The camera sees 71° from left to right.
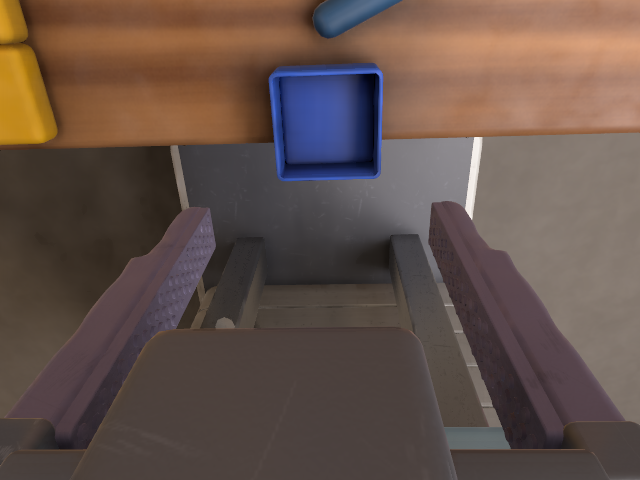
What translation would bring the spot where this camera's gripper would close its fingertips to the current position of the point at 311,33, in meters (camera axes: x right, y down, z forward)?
(-0.005, -0.110, 0.083)

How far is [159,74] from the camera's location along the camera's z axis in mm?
264

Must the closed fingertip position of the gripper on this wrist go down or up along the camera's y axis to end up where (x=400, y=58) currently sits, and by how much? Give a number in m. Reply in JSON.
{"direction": "up", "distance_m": 0.098}

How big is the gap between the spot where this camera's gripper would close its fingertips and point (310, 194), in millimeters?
669

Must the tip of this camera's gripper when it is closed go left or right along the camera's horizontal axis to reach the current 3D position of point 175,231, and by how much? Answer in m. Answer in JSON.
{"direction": "left", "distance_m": 0.048}

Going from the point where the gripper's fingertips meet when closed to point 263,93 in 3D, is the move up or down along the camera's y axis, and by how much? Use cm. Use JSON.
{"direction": "up", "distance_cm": 8.2}

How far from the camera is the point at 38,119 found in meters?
0.260

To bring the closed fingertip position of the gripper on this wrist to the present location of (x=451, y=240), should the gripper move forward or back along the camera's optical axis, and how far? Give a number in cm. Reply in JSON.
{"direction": "back", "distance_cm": 3.3}

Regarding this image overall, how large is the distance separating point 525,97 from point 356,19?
0.111m

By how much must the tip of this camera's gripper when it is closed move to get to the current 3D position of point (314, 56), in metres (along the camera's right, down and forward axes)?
(-0.003, -0.100, 0.089)

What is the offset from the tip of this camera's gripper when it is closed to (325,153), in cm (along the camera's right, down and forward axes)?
(0.3, -4.7, 10.5)

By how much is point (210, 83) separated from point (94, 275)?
1.088 meters

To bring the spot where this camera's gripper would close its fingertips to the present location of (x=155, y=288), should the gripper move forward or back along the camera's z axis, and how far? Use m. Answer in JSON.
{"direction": "back", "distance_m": 0.050}

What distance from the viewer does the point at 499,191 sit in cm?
105.4

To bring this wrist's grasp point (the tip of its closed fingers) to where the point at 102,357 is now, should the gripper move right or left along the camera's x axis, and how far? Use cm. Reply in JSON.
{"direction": "left", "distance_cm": 4.6}

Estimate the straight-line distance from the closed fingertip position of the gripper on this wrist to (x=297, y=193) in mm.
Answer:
670

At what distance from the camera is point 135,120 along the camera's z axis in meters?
0.277

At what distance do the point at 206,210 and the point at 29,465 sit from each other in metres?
0.110

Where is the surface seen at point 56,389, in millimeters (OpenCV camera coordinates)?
(-51, 29, 86)

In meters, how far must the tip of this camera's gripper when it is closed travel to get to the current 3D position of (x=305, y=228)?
0.698
